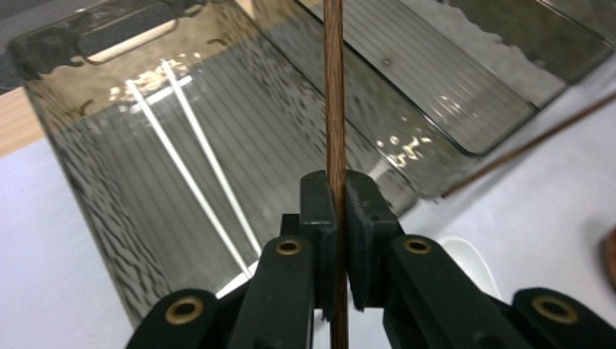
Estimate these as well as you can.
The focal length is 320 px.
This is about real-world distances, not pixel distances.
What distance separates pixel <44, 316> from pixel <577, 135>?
It comes to 17.5 inches.

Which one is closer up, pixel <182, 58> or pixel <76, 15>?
Closer: pixel <76, 15>

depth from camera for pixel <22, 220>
Looks like 9.5 inches.

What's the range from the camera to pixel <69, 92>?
Close to 10.7 inches.

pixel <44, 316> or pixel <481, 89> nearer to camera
Pretty sure it's pixel <44, 316>.

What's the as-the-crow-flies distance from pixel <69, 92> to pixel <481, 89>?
Estimated: 14.7 inches.

